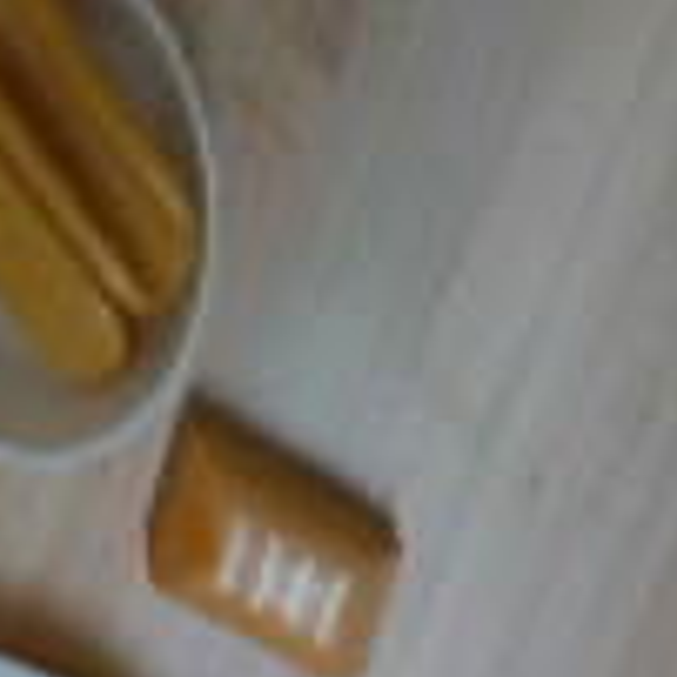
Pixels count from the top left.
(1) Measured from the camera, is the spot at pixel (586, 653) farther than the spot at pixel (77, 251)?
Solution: yes
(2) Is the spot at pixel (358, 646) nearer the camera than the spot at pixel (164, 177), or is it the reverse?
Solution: the spot at pixel (164, 177)
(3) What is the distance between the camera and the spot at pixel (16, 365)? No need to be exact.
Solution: 312 mm
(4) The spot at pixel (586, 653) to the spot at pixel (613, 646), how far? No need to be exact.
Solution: 13 mm
